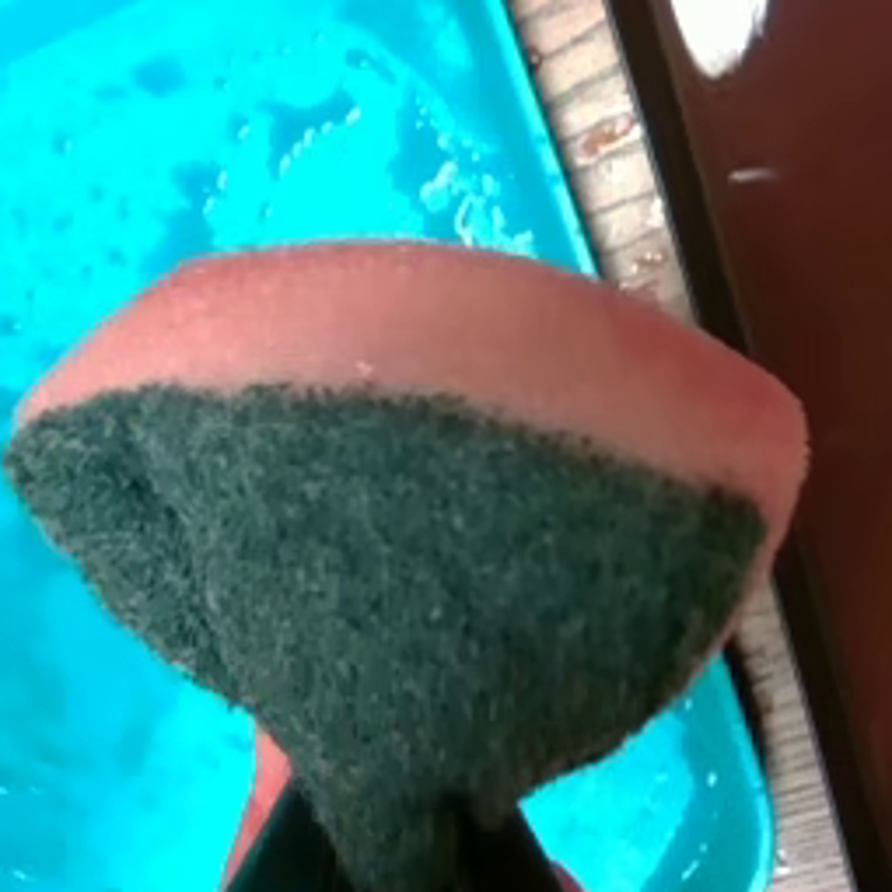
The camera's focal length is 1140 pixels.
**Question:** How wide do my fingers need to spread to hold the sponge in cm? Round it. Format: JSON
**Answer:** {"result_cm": 4}

